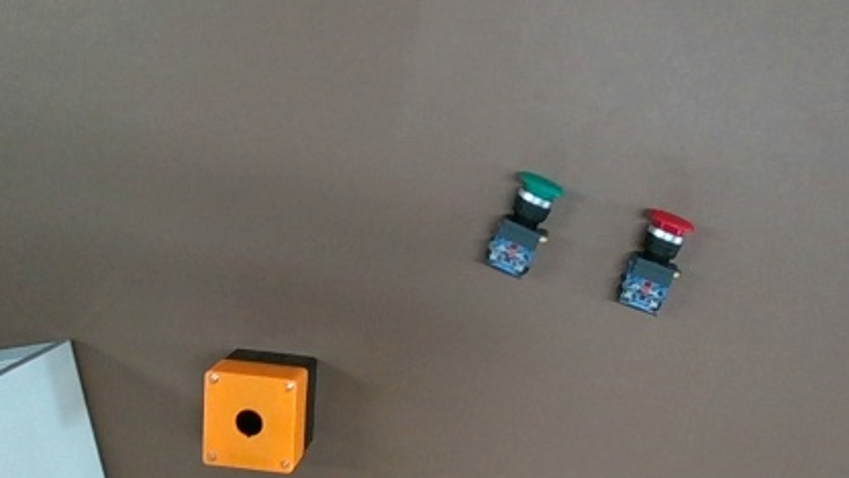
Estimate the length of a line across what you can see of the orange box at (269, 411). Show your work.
Physical size ≈ 8.1 cm
Edges: (205, 408), (311, 414)
Apparent size = √((311 − 205)² + (414 − 408)²) = 106 px
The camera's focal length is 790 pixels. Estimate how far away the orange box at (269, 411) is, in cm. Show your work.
Distance from the camera = focal length × physical size ÷ apparent size = 790 × 8.1 ÷ 106 = 60.4 cm
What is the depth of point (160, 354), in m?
0.672
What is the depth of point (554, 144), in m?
0.632
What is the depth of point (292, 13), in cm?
61.5
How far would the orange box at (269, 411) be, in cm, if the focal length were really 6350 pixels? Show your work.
Distance from the camera = focal length × physical size ÷ apparent size = 6350 × 8.1 ÷ 106 = 485.2 cm
